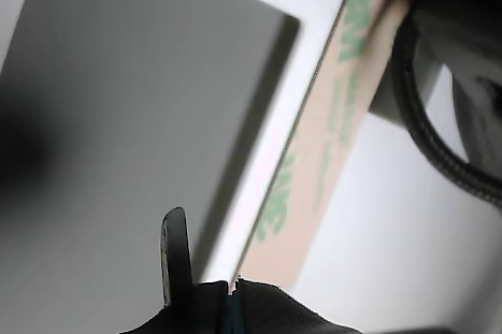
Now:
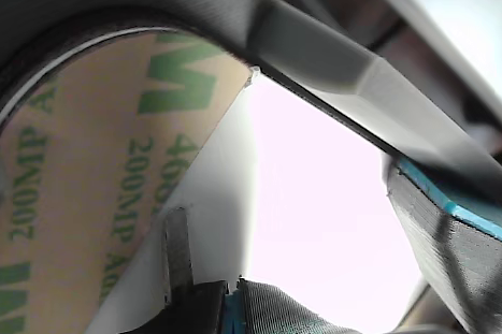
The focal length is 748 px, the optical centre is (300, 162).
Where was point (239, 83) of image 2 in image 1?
out of view
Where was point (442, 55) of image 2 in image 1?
out of view
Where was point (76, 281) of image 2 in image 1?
out of view
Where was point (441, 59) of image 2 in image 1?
out of view
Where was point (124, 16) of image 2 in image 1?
out of view
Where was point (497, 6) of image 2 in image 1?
out of view
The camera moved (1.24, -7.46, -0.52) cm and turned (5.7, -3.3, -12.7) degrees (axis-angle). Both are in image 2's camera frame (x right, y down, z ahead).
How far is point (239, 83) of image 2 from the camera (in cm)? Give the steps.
Same point in image 1: out of view, so can't triangulate
Depth by eye ≈ 10.8 cm
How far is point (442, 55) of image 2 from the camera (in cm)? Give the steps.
Same point in image 1: out of view, so can't triangulate
Depth by eye ≈ 35.4 cm
